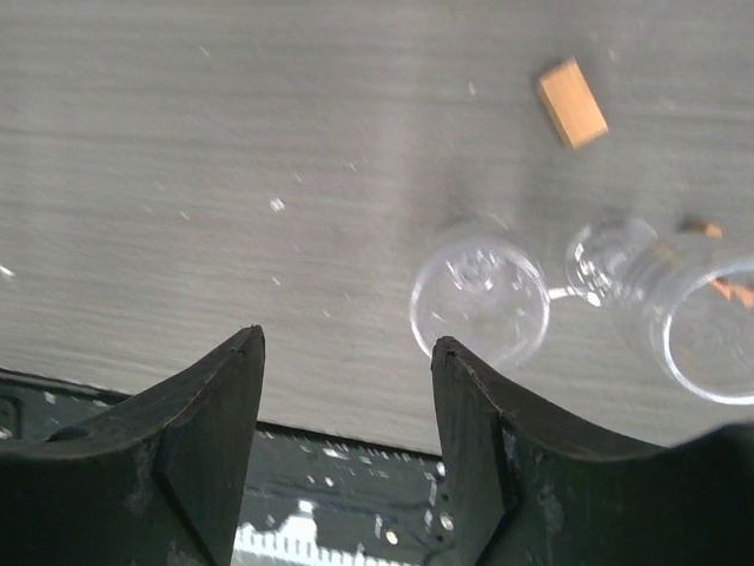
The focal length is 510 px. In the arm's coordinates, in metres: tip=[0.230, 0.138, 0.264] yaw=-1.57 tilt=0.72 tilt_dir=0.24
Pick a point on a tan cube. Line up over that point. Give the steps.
Tan cube: at (571, 106)
Spot straight below the gripper: (418, 247)
Gap right in the picture ≈ 0.100 m
Gap up in the picture ≈ 0.099 m
Picture right, in the arm's axes = (cos(yaw), sin(yaw)) = (cos(-1.57), sin(-1.57)) = (0.001, -1.000)
Picture up, in the arm's axes = (-sin(yaw), cos(yaw)) = (1.000, 0.001)
Move = gap right · picture right + gap up · picture up = 0.100 · (0.001, -1.000) + 0.099 · (1.000, 0.001) = (0.099, -0.100) m
Goal = tip + move = (0.230, 0.138) + (0.099, -0.100) = (0.329, 0.038) m
Length of the move = √(0.099² + (-0.100)²) = 0.141 m
Lined up before moving (within 0.02 m)? 0.141 ≥ 0.02, so no
